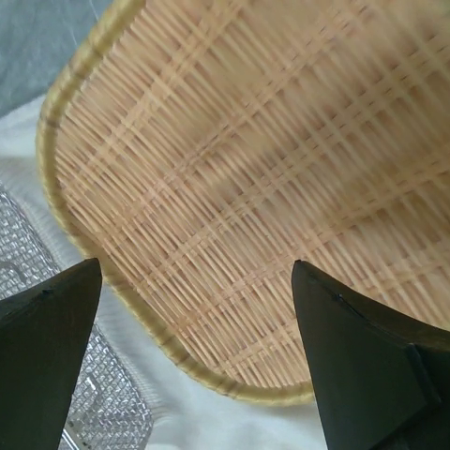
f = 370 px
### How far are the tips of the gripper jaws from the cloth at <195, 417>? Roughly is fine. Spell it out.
Seventeen centimetres.

